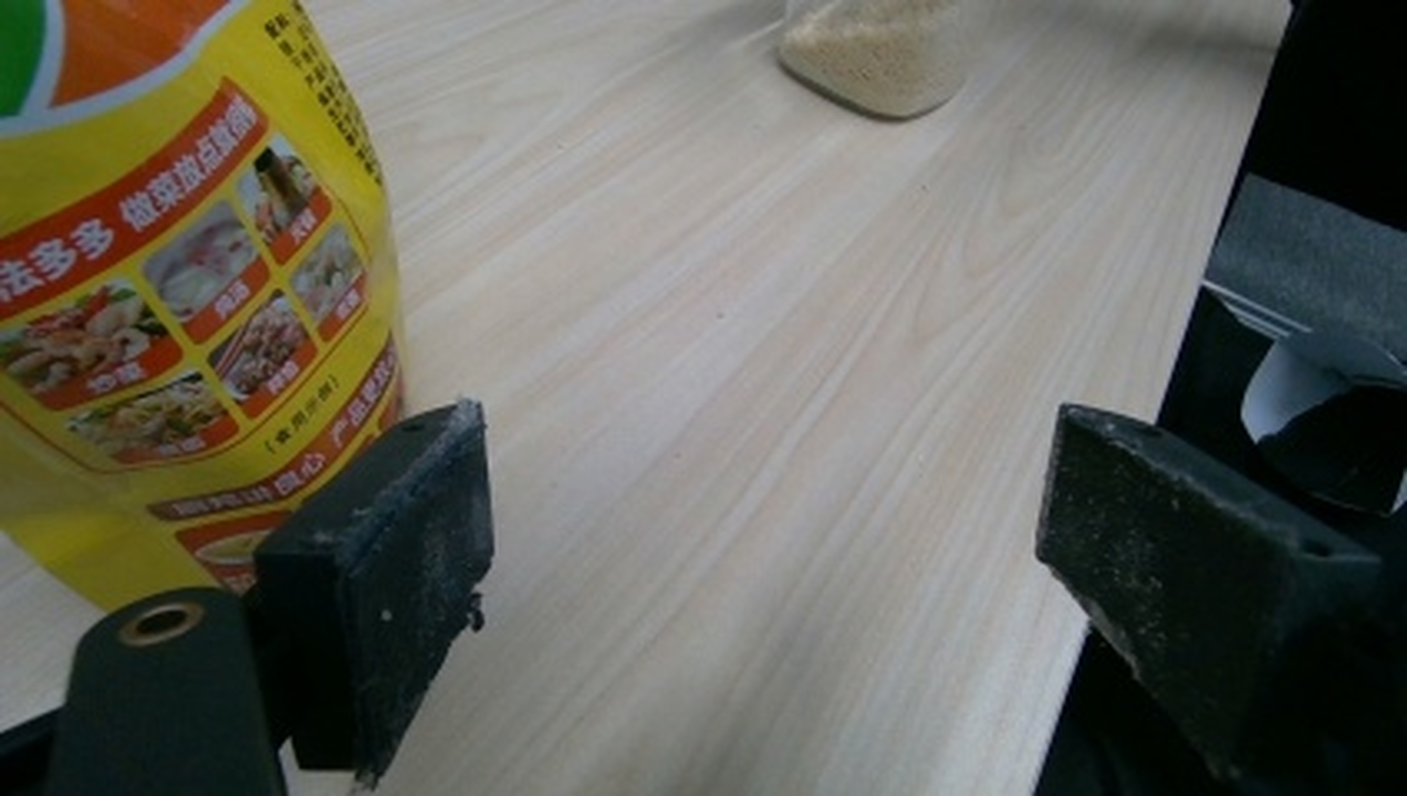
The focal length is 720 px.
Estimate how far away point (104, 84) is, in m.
0.081
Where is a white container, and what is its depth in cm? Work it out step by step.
Pixel: (877, 51)
Edges: (781, 59), (963, 59)
Size in the image = 963 - 781 = 182 px
Actual size: about 7.3 cm
Distance from the camera = focal length * actual size / size in the image = 720 * 7.3 / 182 = 28.9 cm
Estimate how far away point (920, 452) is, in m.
0.194
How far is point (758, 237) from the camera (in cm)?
24.0
